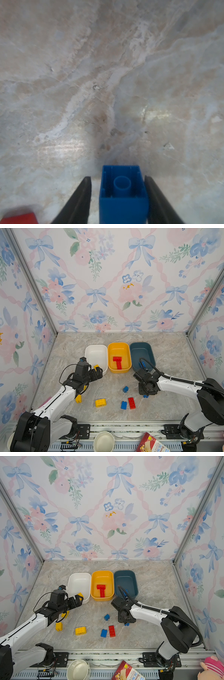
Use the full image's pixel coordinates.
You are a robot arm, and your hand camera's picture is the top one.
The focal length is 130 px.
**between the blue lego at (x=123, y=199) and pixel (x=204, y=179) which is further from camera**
It's pixel (x=204, y=179).

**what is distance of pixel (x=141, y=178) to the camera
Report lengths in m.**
About 0.092 meters.

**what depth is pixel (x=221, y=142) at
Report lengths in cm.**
Close to 10.1 centimeters.

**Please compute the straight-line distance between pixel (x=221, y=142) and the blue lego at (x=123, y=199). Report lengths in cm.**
~9.3 centimeters

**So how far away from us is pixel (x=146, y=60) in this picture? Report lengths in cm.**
Pixel (x=146, y=60) sits about 8.9 centimeters away.

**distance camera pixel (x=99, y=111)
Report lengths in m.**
0.098 meters from the camera.

